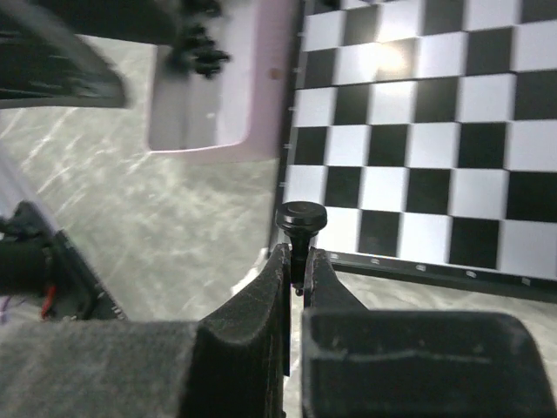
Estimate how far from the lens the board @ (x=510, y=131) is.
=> about 0.223 metres
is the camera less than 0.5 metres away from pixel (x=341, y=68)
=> yes
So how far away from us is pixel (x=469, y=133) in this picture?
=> about 0.237 metres
